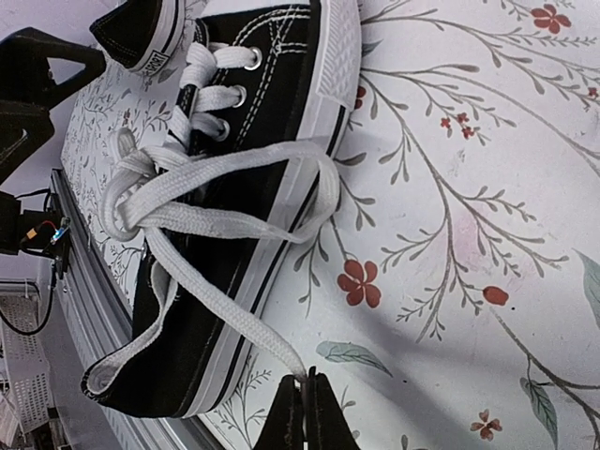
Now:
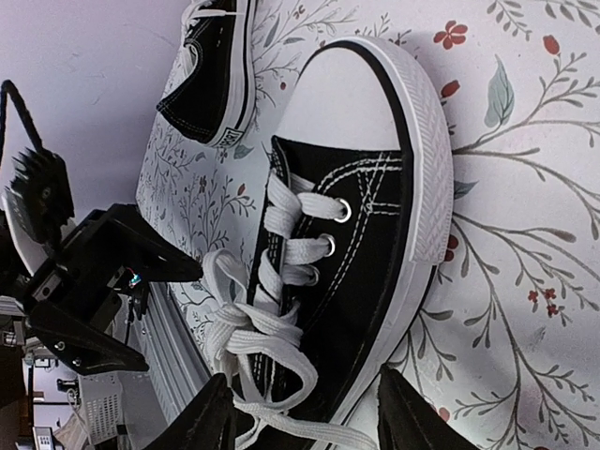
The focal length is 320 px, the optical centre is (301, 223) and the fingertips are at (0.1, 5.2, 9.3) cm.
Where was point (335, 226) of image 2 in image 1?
[246, 74]
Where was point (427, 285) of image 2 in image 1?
[335, 125]
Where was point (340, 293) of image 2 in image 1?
[248, 138]
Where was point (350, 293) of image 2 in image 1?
[257, 134]
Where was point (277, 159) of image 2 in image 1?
[198, 33]
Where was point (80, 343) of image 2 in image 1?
out of view
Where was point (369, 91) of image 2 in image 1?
out of view
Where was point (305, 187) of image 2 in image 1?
[221, 47]
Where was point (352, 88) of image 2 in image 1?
out of view
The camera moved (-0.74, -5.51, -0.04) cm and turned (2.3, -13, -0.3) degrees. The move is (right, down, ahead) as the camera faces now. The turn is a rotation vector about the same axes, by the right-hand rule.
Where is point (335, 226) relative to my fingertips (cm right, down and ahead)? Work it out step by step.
Same point in image 1: (246, 74)
Lens distortion: too large to triangulate
Estimated depth: about 12.0 cm
Right of the camera = (x - centre x) * depth / focal length = (335 - 301) * 12.0 / 320 = 1.3 cm
Down from the camera = (y - centre y) * depth / focal length = (226 - 223) * 12.0 / 320 = 0.1 cm
From the fingertips = (right, down, depth) - fingertips = (1.3, 0.1, 12.0) - (0.1, 5.2, 9.3) = (1.2, -5.1, 2.7) cm
Is that point where the fingertips would close? no
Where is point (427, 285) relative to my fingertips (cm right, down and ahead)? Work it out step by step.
Same point in image 1: (335, 125)
Lens distortion: small
Without the rotation = (335, 125) rotated by (-2.3, 13, 0.3) degrees = (411, 135)
Shift in y = 135 - 285 = -150 px
Pixels from centre = 135 - 223 = -88 px
Depth = (focal length * move down - pixels from centre * move ahead) / shift = (320 * (-5.51) - (-88) * (-0.04)) / (-150) = (-1763.2 - 3.52) / (-150) = -1766.72 / (-150) = 11.8 cm
Right of the camera: about 4.9 cm
Down from the camera: about 2.4 cm
From the fingertips = (right, down, depth) - fingertips = (4.9, 2.4, 11.8) - (0.1, 5.2, 9.3) = (4.8, -2.8, 2.5) cm
Is that point where the fingertips would close? no
